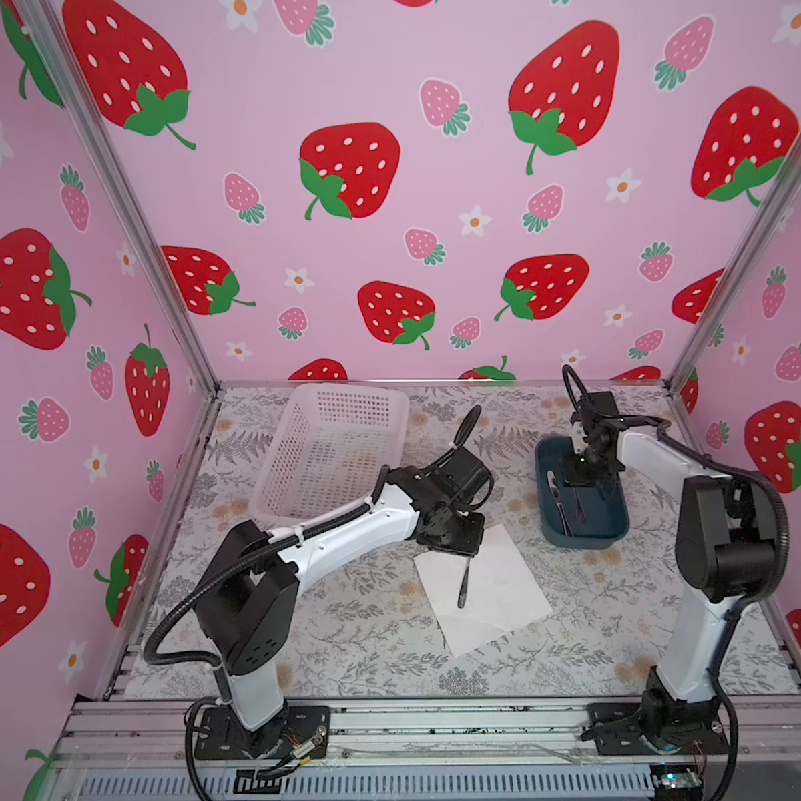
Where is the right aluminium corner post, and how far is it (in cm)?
(741, 290), 103.6 cm
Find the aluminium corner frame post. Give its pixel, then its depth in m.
(205, 349), 1.194 m
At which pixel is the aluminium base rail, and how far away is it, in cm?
(379, 749), 74.4 cm
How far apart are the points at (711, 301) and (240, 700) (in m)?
1.178
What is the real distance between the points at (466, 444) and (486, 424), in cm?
8.2
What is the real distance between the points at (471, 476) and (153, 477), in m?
0.713
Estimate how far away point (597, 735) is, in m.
0.743
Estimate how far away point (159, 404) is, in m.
1.051
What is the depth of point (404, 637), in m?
0.849
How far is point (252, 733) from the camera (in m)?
0.626
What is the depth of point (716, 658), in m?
0.595
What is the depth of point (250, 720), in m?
0.612
